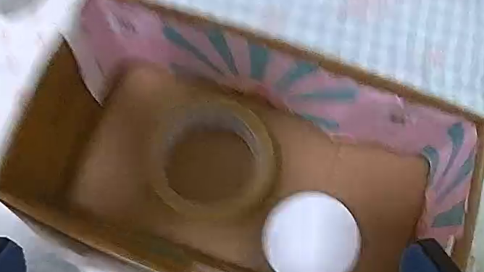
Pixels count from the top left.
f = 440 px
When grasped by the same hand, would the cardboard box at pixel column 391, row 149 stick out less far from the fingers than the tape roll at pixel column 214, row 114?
no
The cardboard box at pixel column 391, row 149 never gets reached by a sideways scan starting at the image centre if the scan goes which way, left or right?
left
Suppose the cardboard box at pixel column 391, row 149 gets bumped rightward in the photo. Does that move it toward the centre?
no
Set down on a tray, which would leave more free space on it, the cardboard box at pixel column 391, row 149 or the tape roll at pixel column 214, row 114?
the tape roll
